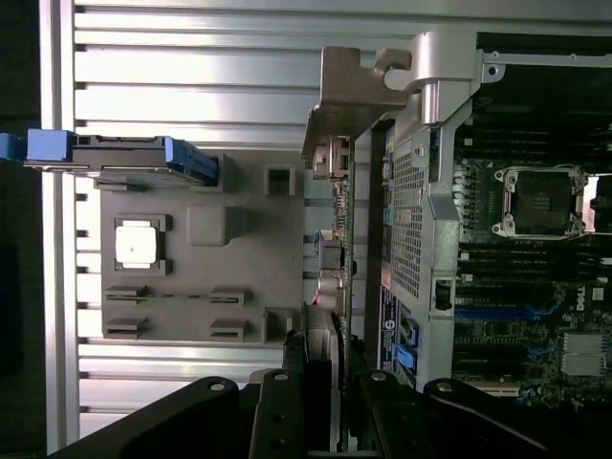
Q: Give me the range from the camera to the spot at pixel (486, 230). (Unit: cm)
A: 39.2 cm, roughly.
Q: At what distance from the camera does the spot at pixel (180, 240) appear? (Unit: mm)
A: Its depth is about 407 mm.
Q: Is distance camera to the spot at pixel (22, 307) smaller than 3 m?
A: yes
